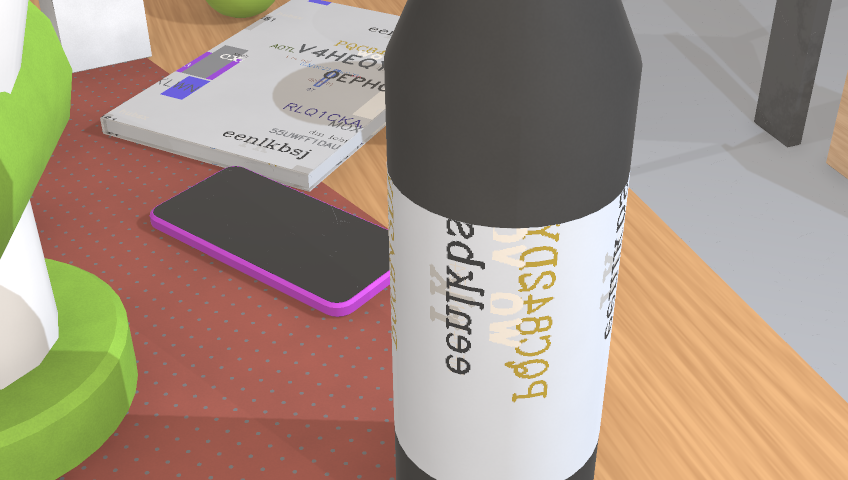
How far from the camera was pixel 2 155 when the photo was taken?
36.4 centimetres

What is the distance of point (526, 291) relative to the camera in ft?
1.055

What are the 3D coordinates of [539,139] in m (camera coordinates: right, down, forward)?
(0.031, -0.027, 0.293)

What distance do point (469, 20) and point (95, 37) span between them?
20.17 inches

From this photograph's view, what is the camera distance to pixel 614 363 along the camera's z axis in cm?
48.8

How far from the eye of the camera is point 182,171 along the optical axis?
0.630 meters

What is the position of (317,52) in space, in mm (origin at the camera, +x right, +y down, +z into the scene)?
(-73, -128, 738)

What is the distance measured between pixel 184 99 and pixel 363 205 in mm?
159

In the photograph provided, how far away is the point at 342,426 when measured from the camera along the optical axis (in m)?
0.455

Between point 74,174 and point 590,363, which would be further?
point 74,174

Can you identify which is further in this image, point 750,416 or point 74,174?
point 74,174

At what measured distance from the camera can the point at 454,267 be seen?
12.66 inches

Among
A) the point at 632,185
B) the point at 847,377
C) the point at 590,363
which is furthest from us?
the point at 632,185

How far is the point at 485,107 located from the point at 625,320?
25.0 centimetres

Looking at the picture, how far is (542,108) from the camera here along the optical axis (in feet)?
0.946

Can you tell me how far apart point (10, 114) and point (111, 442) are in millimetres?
147

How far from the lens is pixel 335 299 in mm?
515

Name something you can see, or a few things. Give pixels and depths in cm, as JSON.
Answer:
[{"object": "book", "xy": [272, 95], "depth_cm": 68.5}]
